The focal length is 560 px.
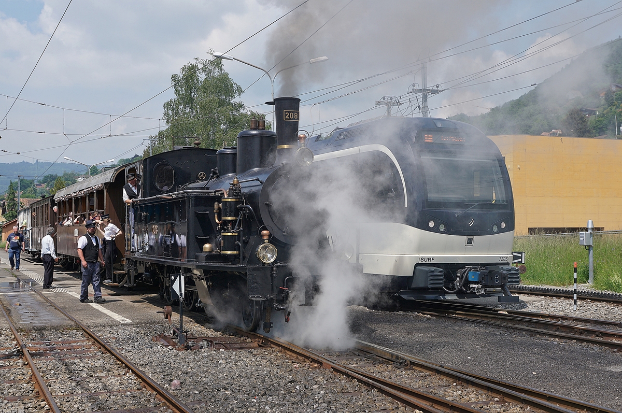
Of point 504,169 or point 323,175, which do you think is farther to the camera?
point 504,169

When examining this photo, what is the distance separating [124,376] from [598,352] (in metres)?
5.43

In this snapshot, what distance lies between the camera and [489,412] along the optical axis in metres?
4.47

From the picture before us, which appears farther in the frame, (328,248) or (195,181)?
(195,181)

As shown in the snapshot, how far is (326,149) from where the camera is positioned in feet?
34.8

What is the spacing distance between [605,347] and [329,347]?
3.38 metres

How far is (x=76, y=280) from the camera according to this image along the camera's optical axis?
16.9m

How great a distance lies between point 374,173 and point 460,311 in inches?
115

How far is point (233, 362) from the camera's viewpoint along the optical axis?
624 cm

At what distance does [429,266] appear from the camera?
861cm

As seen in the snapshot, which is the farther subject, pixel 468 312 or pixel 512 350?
pixel 468 312

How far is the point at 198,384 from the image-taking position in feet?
17.6

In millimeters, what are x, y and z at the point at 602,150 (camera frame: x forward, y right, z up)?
(33594, 17455, 3351)

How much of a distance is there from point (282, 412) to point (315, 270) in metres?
2.93

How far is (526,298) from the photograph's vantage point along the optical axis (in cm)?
1168

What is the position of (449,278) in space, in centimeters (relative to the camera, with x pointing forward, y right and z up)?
(877, 216, -113)

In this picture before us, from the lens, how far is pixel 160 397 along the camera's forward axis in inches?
195

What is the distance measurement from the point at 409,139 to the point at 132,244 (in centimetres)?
592

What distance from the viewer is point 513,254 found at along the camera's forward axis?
388 inches

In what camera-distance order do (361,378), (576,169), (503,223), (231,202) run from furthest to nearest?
(576,169) → (503,223) → (231,202) → (361,378)

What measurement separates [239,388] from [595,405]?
9.87 ft

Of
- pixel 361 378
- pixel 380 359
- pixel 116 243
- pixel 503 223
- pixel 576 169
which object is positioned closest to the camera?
pixel 361 378

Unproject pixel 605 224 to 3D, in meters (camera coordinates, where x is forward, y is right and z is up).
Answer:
(34.16, 17.91, -1.07)
